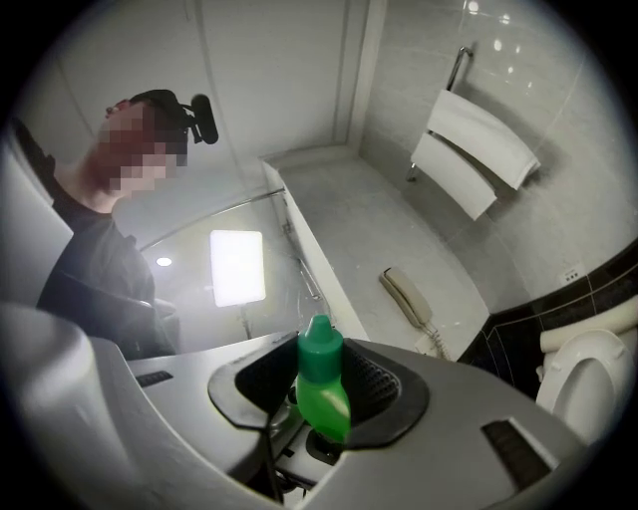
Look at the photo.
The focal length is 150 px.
Query: Does the gap between the lens and pixel (290, 268) exceed 0.6 m? Yes or no?
Result: Yes.
Query: What is the distance between the camera and pixel (264, 214) (m)? Roughly is fine.
Result: About 1.10 m.
Query: camera to pixel (449, 234) distance pls
(Unit: m) Roughly is fine.
Result: About 0.58 m.
Query: Give an estimate of the distance between pixel (264, 214) and pixel (244, 298). (Unit: m) Roughly is fine.
Result: About 0.66 m.
Query: For pixel (240, 235) and pixel (451, 221), which is farther from the camera?
Result: Pixel (240, 235).
Query: What's the straight distance from pixel (240, 235) over to pixel (451, 221) (m)? Roughly is fine.
Result: About 1.05 m.
Query: How far into the scene is pixel (297, 255), counting from the camera (m)? Roughly is fine.
Result: About 1.14 m.
Query: What's the z-distance of pixel (244, 298) from the camera (m)? Roughly is fine.
Result: About 0.75 m.
